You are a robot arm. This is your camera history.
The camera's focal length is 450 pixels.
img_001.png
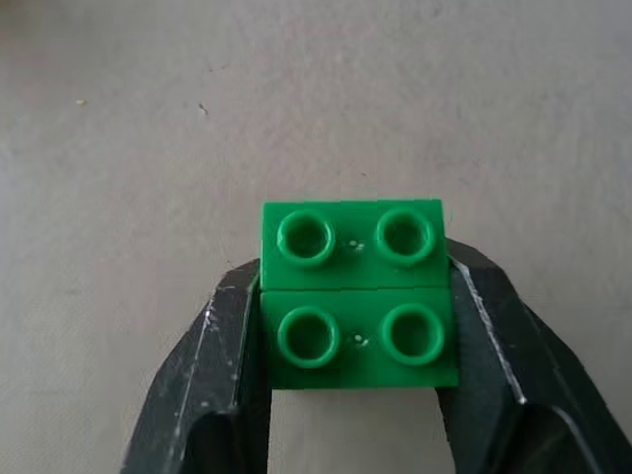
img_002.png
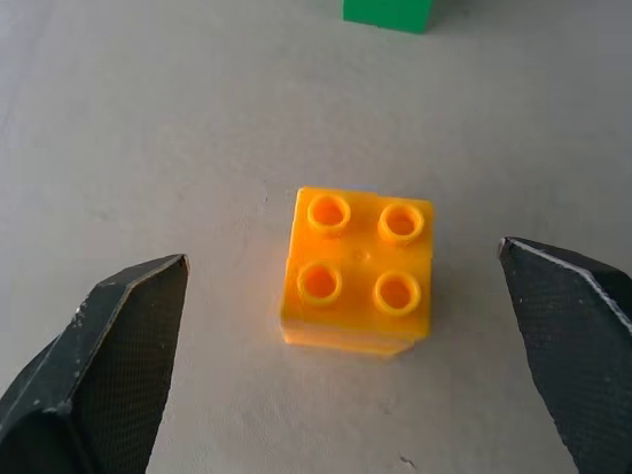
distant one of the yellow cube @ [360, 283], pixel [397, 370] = pixel [397, 370]
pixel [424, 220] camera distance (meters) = 0.10
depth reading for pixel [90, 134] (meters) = 0.15
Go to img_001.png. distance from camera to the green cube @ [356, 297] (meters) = 0.08
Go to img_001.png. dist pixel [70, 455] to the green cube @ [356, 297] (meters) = 0.08
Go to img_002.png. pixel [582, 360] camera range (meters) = 0.07
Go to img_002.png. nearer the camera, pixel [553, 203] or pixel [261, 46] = pixel [553, 203]
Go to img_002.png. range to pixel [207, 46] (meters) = 0.17
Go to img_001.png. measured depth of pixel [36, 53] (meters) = 0.12
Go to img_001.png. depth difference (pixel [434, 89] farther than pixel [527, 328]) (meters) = 0.07
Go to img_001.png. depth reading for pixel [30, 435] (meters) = 0.10
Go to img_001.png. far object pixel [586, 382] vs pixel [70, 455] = pixel [70, 455]
